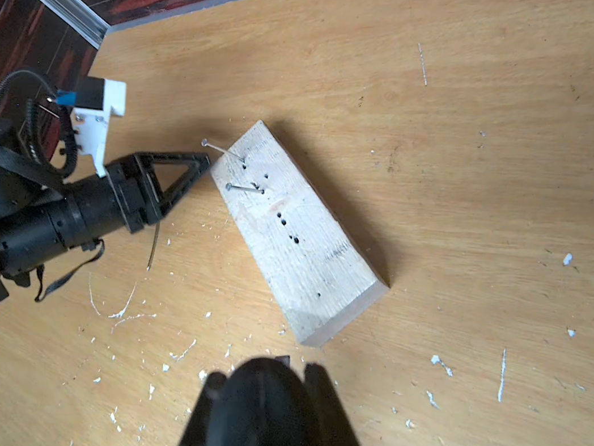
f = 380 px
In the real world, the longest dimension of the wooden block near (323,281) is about 20.0cm.
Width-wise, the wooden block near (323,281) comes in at 7.8cm.
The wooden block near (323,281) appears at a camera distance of 30.8cm.
